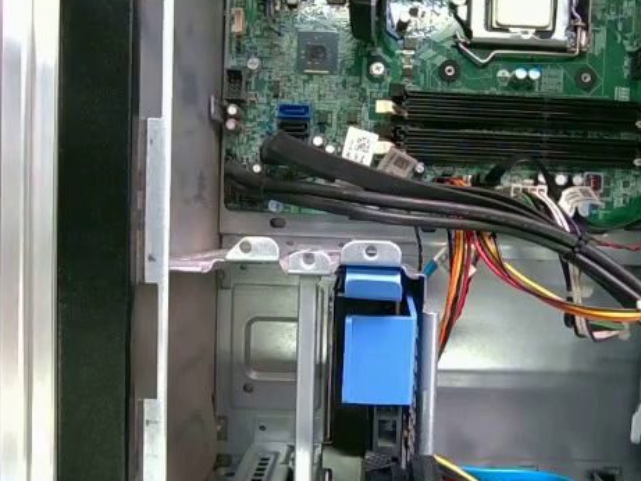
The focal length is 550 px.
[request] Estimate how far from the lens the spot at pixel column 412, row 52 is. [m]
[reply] 0.293
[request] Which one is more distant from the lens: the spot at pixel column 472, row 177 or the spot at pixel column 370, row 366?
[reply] spot at pixel column 472, row 177
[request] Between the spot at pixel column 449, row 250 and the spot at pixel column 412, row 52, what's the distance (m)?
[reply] 0.118
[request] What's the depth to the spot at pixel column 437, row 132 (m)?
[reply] 0.289
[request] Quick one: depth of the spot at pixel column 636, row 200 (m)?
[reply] 0.288
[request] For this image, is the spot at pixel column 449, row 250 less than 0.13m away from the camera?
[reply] No.
